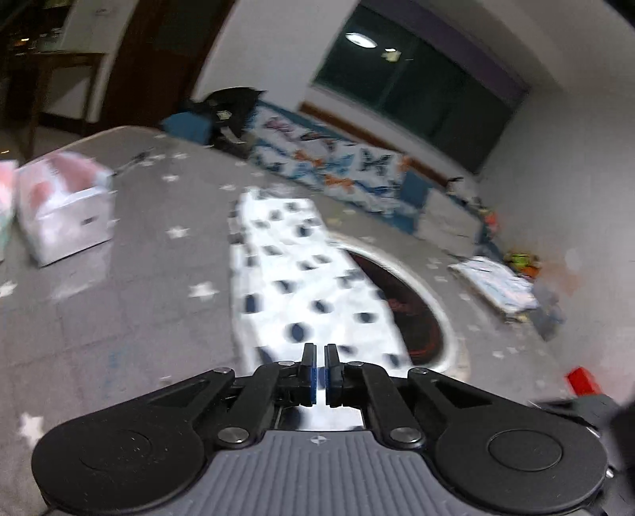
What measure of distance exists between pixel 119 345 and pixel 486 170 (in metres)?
3.502

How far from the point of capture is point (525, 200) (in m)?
2.152

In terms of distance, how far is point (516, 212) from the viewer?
7.363ft

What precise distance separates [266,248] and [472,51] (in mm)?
3242

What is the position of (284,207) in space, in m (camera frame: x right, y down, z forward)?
(-0.056, -0.114, 0.455)

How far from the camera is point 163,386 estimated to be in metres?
0.178

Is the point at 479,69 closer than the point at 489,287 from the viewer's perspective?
No

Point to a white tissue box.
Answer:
(66, 212)

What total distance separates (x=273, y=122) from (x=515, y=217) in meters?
2.209

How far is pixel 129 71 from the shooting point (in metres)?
1.553

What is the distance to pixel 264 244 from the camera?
36.5 centimetres

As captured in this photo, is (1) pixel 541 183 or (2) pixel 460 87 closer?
(1) pixel 541 183

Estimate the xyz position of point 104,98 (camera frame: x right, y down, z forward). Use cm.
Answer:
(-178.5, -151.6, 160.9)

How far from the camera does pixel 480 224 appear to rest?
2.216 metres

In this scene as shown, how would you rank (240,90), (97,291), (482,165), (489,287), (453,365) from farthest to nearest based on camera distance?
(482,165) > (240,90) > (489,287) > (453,365) > (97,291)

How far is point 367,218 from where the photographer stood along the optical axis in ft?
2.231

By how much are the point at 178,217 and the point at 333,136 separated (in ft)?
5.760

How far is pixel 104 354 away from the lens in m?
0.168
